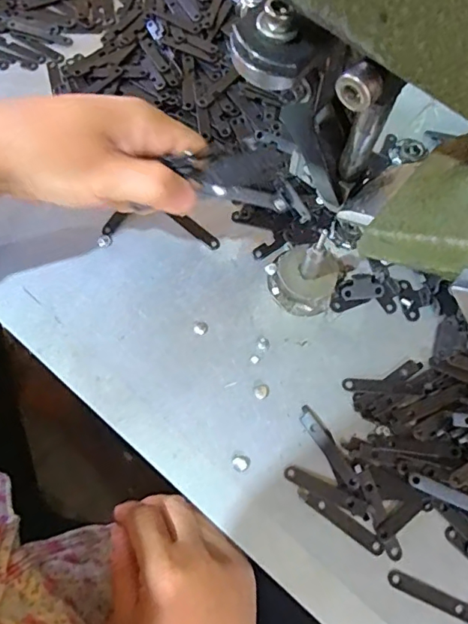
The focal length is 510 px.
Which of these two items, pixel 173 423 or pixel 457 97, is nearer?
pixel 457 97

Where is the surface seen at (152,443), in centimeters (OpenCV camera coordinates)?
(-4.8, 7.8, 31.6)

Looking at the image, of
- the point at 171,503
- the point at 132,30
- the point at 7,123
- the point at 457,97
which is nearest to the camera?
the point at 457,97

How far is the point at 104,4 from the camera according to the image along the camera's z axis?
0.415 metres

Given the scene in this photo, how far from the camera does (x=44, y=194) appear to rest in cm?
25.6

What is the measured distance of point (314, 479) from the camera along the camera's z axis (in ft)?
1.016

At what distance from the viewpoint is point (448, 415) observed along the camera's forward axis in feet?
1.024

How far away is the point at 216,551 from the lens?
321 mm

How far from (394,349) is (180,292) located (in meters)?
0.146

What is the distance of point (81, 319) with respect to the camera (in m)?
0.340

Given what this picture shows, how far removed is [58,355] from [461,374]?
0.255 metres

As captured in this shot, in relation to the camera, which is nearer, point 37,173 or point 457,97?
point 457,97

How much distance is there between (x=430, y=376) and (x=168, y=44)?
1.037 feet

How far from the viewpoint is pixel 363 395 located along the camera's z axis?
322 mm

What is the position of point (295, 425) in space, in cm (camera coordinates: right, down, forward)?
(3.8, 6.8, 31.9)

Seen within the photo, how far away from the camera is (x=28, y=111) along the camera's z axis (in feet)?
0.788

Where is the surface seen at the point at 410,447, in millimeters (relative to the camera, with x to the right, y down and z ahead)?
(107, 81, 311)

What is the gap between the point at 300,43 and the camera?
14.8cm

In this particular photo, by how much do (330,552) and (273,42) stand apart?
0.876ft

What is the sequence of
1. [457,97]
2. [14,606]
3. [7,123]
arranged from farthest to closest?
[14,606]
[7,123]
[457,97]

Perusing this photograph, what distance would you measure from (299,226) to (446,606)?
239mm

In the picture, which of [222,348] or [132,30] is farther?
[132,30]

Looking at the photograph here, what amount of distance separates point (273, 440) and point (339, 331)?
81 millimetres
